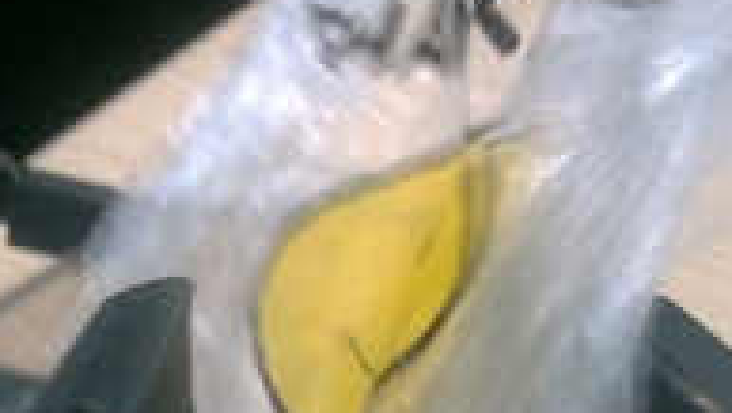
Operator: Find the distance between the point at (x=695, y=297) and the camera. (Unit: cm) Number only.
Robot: 33.2
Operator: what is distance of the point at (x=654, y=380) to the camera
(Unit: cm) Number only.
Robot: 8.4
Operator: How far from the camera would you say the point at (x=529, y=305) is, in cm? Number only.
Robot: 10.3
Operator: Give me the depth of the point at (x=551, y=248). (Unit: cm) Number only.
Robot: 10.5
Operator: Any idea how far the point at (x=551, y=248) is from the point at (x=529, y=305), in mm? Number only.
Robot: 8
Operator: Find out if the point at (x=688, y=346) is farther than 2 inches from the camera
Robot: Yes
